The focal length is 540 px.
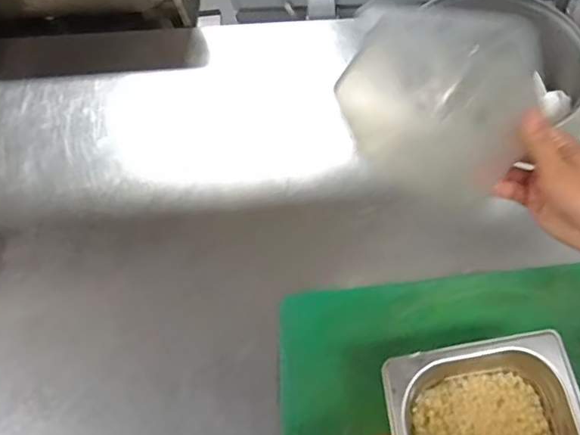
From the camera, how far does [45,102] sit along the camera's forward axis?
813 mm

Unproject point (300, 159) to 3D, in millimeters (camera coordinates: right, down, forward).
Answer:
(17, -78, 706)

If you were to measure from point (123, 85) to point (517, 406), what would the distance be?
0.661 metres

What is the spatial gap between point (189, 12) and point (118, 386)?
20.80 inches

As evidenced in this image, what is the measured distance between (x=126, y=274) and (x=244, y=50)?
378 mm

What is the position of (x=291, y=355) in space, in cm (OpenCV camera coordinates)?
(0.6, 13.6, 57.4)

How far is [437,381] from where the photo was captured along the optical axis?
1.672ft

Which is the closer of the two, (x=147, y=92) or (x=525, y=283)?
(x=525, y=283)

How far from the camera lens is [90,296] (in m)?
0.667

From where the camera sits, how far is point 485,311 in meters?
0.571

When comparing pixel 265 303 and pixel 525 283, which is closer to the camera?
pixel 525 283

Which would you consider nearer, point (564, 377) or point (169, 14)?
point (564, 377)

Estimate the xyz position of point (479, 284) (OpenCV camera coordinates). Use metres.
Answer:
(0.214, 0.074, 0.585)

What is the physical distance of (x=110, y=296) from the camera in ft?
2.170

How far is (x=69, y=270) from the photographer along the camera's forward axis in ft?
2.253

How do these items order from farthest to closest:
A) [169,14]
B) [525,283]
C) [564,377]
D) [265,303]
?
1. [169,14]
2. [265,303]
3. [525,283]
4. [564,377]

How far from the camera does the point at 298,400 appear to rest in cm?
56.1

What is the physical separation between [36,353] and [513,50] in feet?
1.895

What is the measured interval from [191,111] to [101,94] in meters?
0.130

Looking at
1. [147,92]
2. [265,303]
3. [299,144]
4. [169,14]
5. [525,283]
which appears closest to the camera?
[525,283]

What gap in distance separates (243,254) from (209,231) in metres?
0.053

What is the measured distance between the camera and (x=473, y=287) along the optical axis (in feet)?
1.919

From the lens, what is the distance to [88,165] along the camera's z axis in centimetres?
75.4
